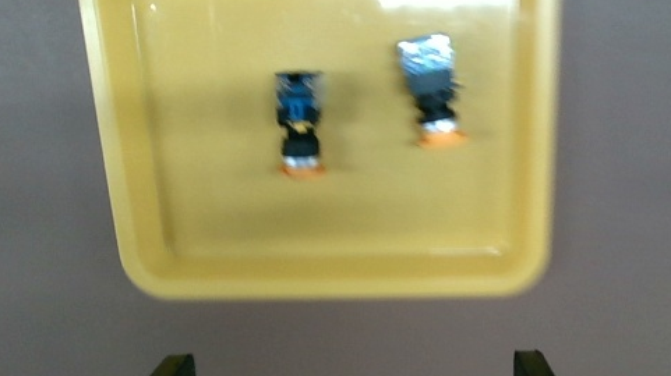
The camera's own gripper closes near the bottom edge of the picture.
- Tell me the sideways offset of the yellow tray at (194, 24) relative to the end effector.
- left 0.133 m
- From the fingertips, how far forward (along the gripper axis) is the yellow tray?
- 0.256 m
